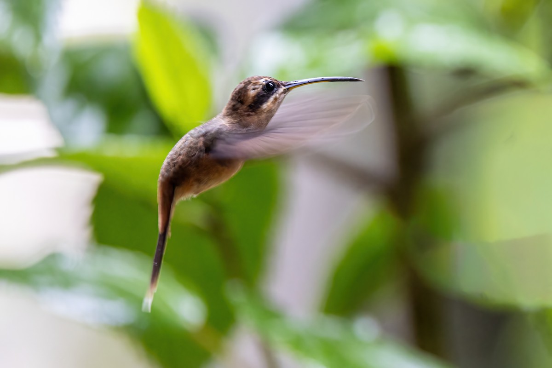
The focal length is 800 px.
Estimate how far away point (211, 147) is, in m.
0.221
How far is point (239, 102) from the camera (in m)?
0.234
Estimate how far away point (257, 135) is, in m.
0.222
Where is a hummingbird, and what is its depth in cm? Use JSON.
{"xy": [242, 143], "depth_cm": 21.7}
